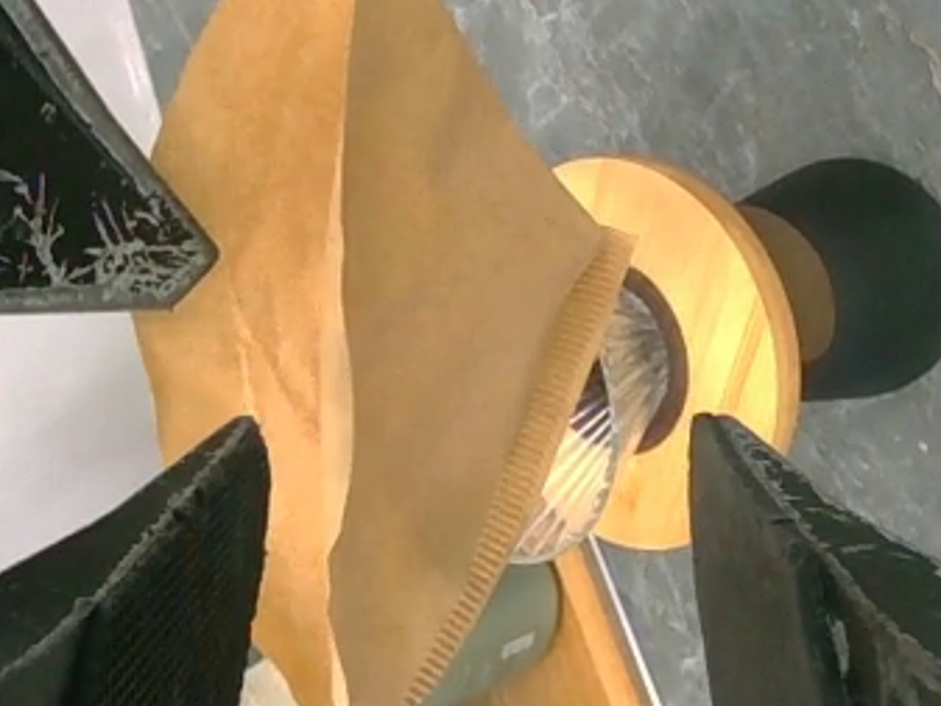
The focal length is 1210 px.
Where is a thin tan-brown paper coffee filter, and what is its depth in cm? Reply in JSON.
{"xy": [392, 322], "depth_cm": 17.2}
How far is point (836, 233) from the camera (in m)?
0.414
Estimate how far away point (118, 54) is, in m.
0.845
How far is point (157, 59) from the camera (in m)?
0.832
